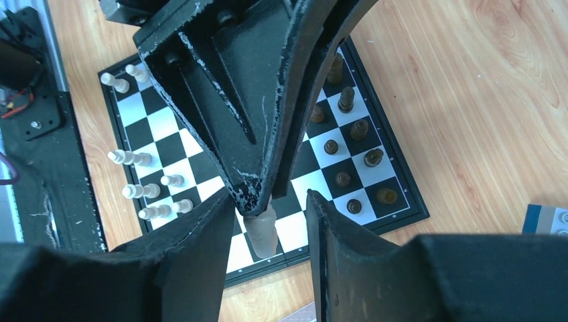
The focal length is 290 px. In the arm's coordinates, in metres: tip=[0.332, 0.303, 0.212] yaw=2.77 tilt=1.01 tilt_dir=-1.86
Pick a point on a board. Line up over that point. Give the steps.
Board: at (151, 132)
Where the gripper would land: (269, 194)
Offset right in the picture ~ -0.186 m
Offset up in the picture ~ 0.078 m
Picture right, in the arm's axes = (cos(yaw), sin(yaw)) = (cos(2.77), sin(2.77)) = (-0.932, 0.363)
Picture up, in the arm's axes = (-sin(yaw), cos(yaw)) = (-0.363, -0.932)
Move = offset right * picture right + offset up * picture up = -0.186 * (-0.932, 0.363) + 0.078 * (-0.363, -0.932) = (0.145, -0.140) m
Target = tip + move = (0.332, 0.303) + (0.145, -0.140) = (0.477, 0.163) m
Distance to move = sqrt(0.145**2 + (-0.140)**2) = 0.202 m
Lined up to begin with (within 0.02 m)? 0.202 >= 0.02, so no
